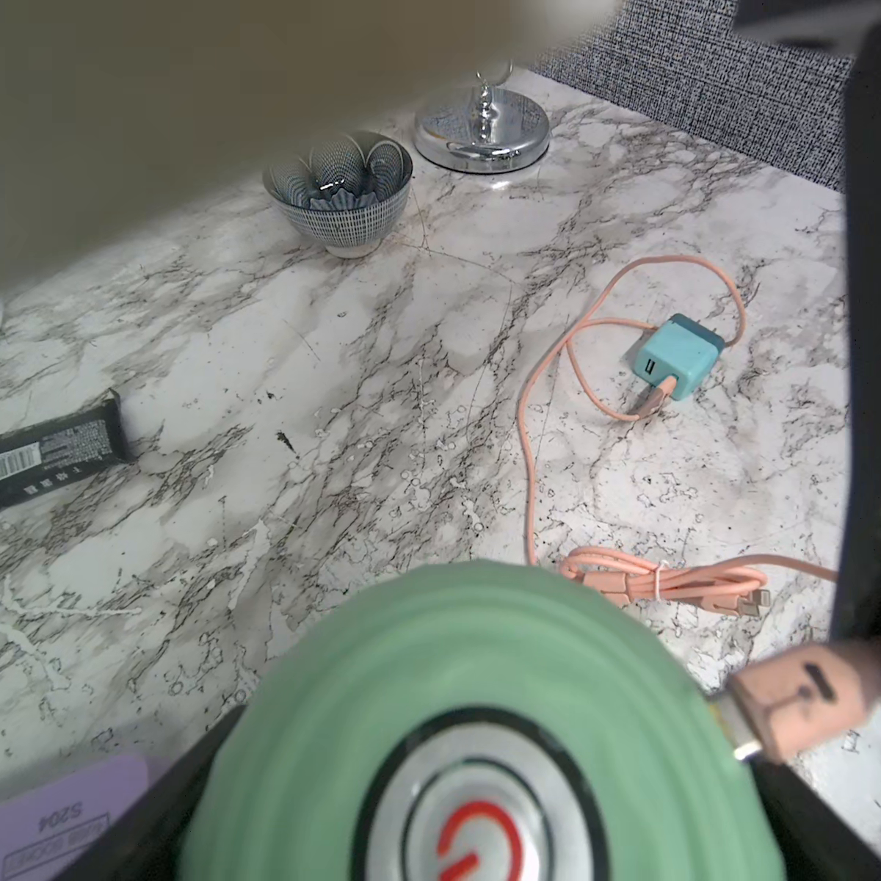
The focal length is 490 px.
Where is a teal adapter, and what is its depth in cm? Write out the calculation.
Position in the image: (674, 358)
Edge pixels: (650, 386), (698, 323)
Span in the image = √((698 − 650)² + (386 − 323)²) = 79 px
True span ≈ 5.0 cm
Distance = focal length × true span / span in the image = 490 × 5.0 / 79 = 31.0 cm
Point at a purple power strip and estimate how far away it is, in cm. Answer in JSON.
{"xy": [13, 832], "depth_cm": 17.1}
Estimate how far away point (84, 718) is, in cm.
21.7
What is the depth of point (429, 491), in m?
0.284
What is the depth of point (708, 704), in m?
0.071
